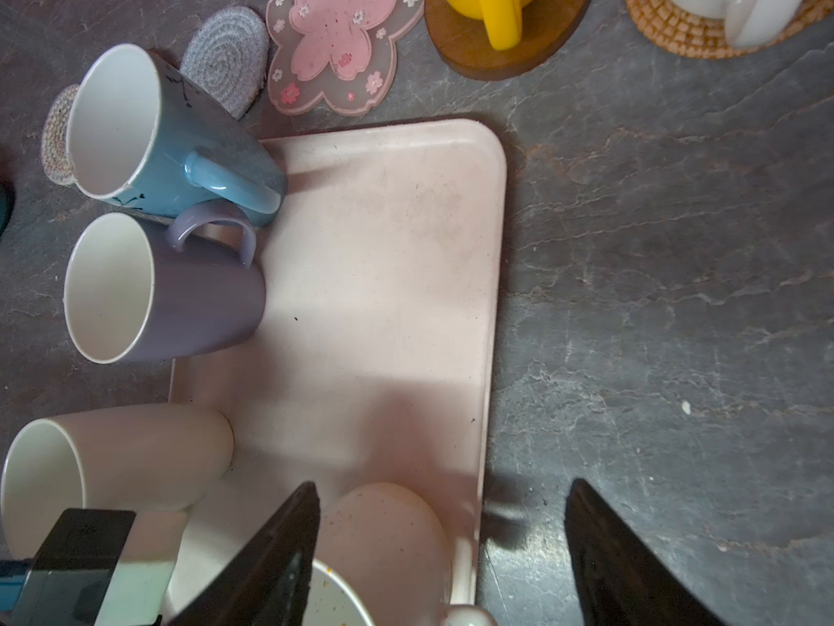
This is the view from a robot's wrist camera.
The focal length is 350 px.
From fingertips to the wicker coaster seen at x=685, y=33, what's the distance? Use centimeters.
25.4 cm
Lateral offset, tool tip to the pink flower coaster seen at x=334, y=37? Use centimeters.
left: 8.4 cm
After going 40 cm forward, am I still short of the pink flower coaster seen at x=334, y=37? Yes or no?
no
